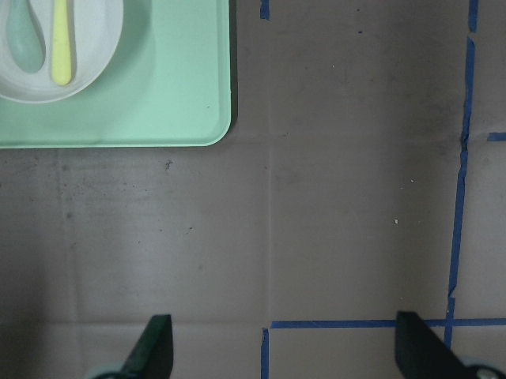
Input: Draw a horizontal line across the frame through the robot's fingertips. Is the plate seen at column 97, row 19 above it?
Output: yes
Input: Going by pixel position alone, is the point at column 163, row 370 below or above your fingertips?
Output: below
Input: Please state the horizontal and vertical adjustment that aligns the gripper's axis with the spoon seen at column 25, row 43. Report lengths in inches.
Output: 10.7 to the left; 7.7 up
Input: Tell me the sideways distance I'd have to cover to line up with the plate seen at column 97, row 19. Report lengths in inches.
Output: 7.4 to the left
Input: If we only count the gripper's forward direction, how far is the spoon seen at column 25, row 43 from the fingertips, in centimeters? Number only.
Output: 26.8
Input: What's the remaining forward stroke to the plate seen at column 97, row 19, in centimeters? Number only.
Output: 26.9
